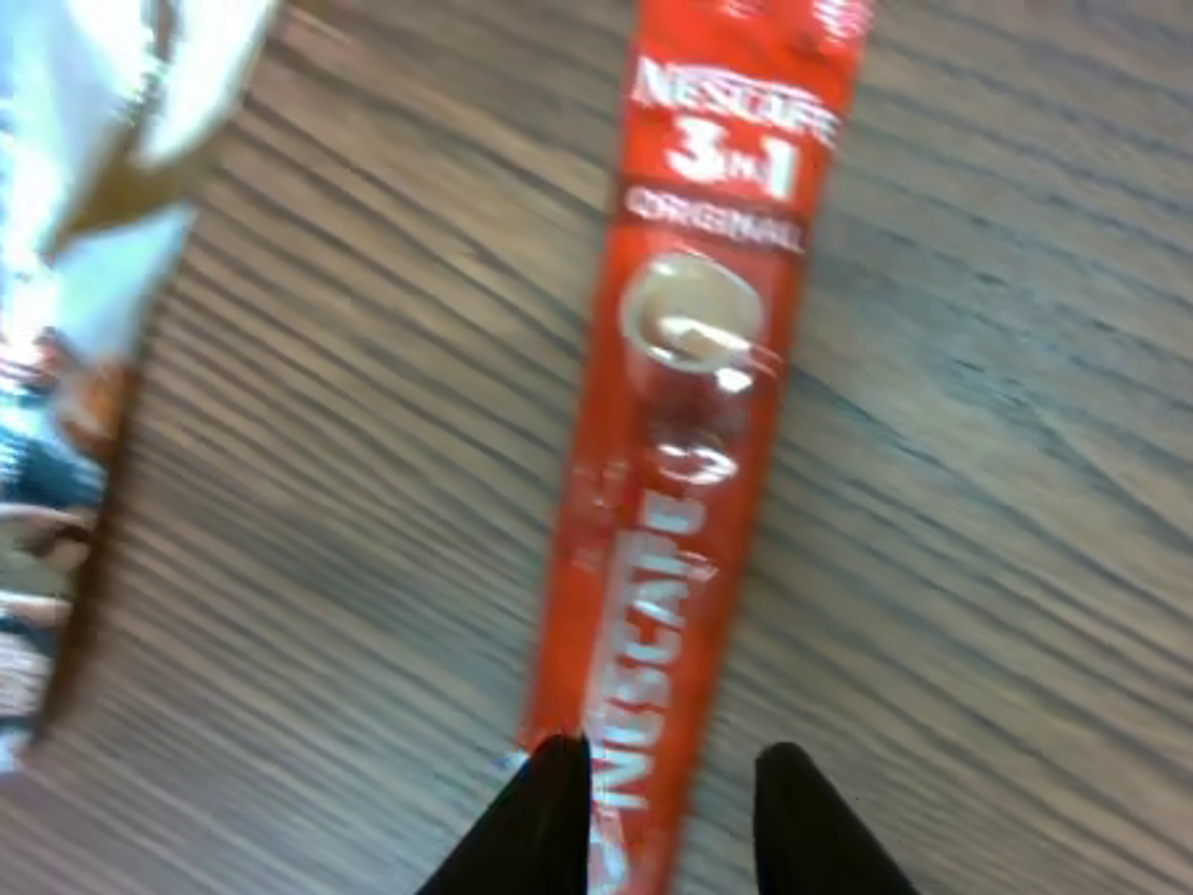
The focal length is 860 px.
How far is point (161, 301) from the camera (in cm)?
14.0
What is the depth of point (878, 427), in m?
0.13
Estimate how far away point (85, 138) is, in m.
0.13
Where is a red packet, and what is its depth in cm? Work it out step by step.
Position in the image: (743, 64)
Opposite edges: (575, 434), (762, 478)
Size in pixels = √((762 - 575)² + (478 - 434)²) = 192 px
Actual size ≈ 2.9 cm
Distance from the camera = focal length · actual size / size in pixels = 860 · 2.9 / 192 = 13.0 cm
